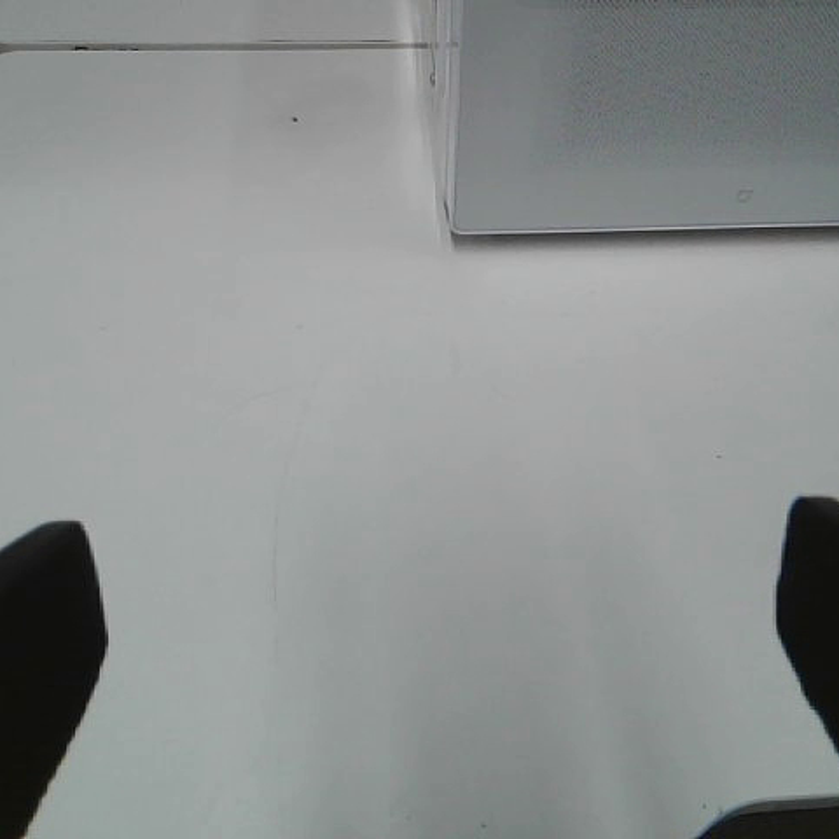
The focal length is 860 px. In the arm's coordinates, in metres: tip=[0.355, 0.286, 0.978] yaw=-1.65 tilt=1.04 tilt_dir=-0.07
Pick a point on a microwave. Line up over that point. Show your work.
Microwave: at (591, 114)
Going straight down, the gripper lands: below the picture
Offset right in the picture: about 0.083 m
Offset up in the picture: about 0.357 m
Picture right, in the arm's axes = (cos(yaw), sin(yaw)) = (cos(-1.65), sin(-1.65)) = (-0.079, -0.997)
Picture up, in the arm's axes = (-sin(yaw), cos(yaw)) = (0.997, -0.079)
Move = offset right * picture right + offset up * picture up = 0.083 * (-0.079, -0.997) + 0.357 * (0.997, -0.079) = (0.349, -0.111) m
Target = tip + move = (0.355, 0.286) + (0.349, -0.111) = (0.704, 0.175) m
Distance to move = sqrt(0.349^2 + (-0.111)^2) = 0.366 m
Lined up before moving (within 0.02 m)? 0.366 >= 0.02, so no
